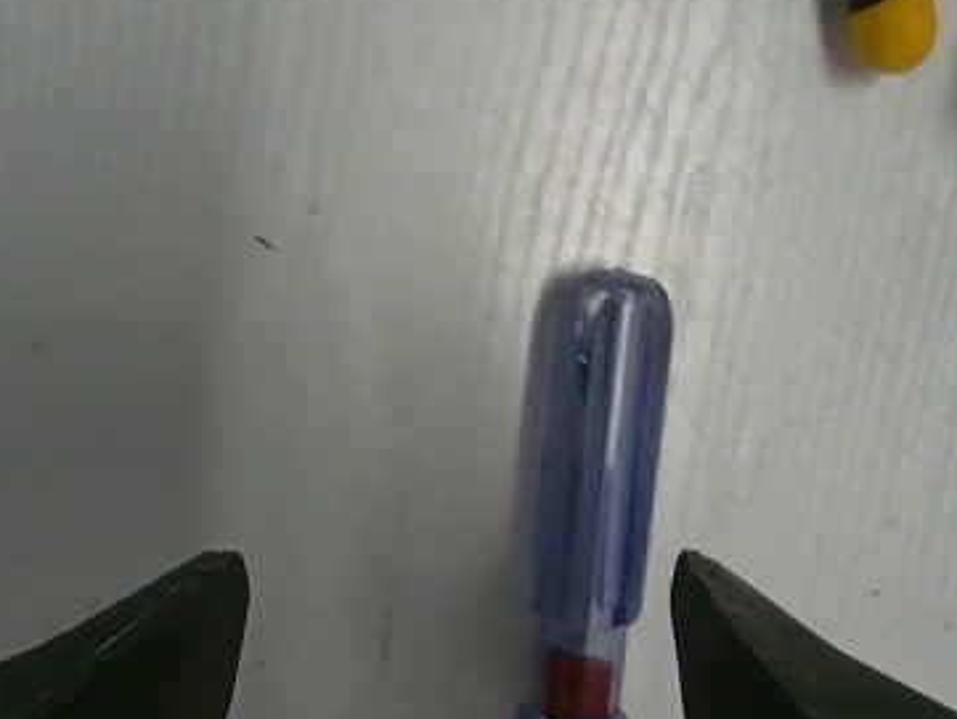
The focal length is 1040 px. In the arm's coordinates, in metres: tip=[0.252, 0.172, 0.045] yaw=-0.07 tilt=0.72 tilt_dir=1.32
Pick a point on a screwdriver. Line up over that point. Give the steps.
Screwdriver: pixel (597, 473)
Where the gripper would land: (433, 521)
Gap right in the image: about 0.026 m
Gap up in the image: about 0.011 m
Image right, in the arm's axes = (cos(yaw), sin(yaw)) = (cos(-0.07), sin(-0.07)) = (0.998, -0.070)
Image up, in the arm's axes = (-sin(yaw), cos(yaw)) = (0.070, 0.998)
Move = gap right * image right + gap up * image up = 0.026 * (0.998, -0.070) + 0.011 * (0.070, 0.998) = (0.027, 0.009) m
New position = tip + move = (0.252, 0.172) + (0.027, 0.009) = (0.279, 0.181) m
Distance to move = sqrt(0.027^2 + 0.009^2) = 0.028 m
Lined up before the move (within 0.02 m)? 0.028 >= 0.02, so no
